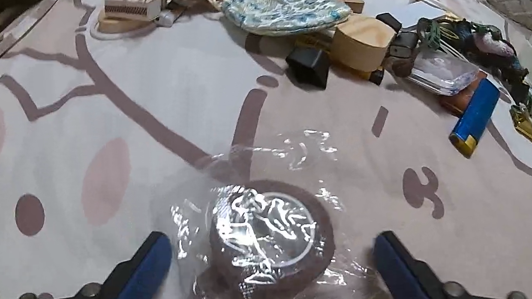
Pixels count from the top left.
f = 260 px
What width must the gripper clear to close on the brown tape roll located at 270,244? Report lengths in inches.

roughly 2.1in

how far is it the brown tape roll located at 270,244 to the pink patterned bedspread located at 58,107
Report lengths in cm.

I'd say 16.8cm.

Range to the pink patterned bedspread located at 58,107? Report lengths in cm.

The camera is 13.8cm from the pink patterned bedspread located at 58,107.

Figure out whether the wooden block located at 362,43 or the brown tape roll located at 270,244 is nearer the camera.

Going with the brown tape roll.

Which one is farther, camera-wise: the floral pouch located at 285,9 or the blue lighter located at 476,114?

That's the floral pouch.

